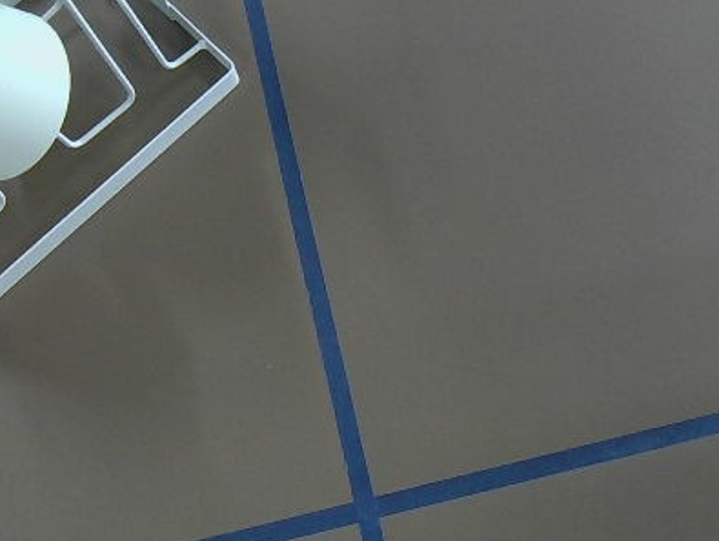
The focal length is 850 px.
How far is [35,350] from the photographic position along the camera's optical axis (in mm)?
434

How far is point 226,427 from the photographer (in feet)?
1.362

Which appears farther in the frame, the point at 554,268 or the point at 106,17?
the point at 106,17

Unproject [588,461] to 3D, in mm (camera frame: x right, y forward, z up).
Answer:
(110, 397, -91)

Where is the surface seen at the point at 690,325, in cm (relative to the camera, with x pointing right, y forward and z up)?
(16.5, 41.3, -2.7)

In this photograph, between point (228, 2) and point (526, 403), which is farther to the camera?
point (228, 2)

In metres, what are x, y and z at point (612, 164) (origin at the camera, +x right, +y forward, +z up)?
(0.133, 0.442, 0.055)

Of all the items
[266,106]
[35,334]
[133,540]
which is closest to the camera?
[133,540]

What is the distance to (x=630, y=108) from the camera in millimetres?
451

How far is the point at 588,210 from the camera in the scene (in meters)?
0.435

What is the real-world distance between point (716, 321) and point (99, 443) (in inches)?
12.22

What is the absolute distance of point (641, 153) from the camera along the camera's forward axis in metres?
0.442

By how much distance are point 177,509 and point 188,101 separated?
21.5cm

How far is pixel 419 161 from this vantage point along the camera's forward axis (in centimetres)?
45.0

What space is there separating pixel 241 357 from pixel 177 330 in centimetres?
3.6

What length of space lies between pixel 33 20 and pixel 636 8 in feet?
1.015

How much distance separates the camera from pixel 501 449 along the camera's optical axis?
40.2cm

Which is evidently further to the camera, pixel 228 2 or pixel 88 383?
pixel 228 2

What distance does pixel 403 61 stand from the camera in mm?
468

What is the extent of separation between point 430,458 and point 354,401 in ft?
0.152

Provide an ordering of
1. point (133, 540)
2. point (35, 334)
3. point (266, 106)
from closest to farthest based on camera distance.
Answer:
1. point (133, 540)
2. point (35, 334)
3. point (266, 106)

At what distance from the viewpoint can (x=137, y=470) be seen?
412 mm

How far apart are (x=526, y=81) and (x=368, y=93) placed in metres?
0.086
